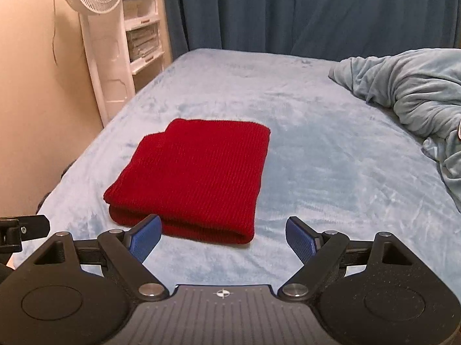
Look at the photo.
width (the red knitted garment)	9.7 inches
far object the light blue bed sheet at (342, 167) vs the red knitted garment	The light blue bed sheet
